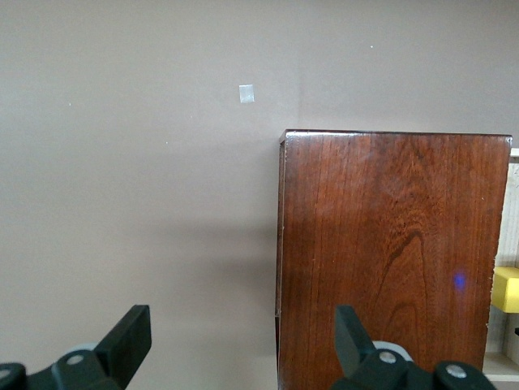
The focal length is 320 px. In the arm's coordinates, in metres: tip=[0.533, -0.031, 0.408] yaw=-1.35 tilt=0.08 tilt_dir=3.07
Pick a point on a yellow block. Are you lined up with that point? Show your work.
Yellow block: pixel (505, 290)
Going straight down, the gripper lands at: (261, 195)
Gap right in the image ≈ 0.334 m
Gap up in the image ≈ -0.110 m
Image right, in the arm's axes = (cos(yaw), sin(yaw)) = (cos(-1.35), sin(-1.35)) = (0.219, -0.976)
Image up, in the arm's axes = (-sin(yaw), cos(yaw)) = (0.976, 0.219)
Move = gap right · image right + gap up · image up = 0.334 · (0.219, -0.976) + (-0.110) · (0.976, 0.219) = (-0.034, -0.350) m
Goal = tip + move = (0.533, -0.031) + (-0.034, -0.350) = (0.499, -0.381) m
Length of the move = √((-0.034)² + (-0.350)²) = 0.352 m
Lined up (within 0.02 m)? 0.352 ≥ 0.02, so no
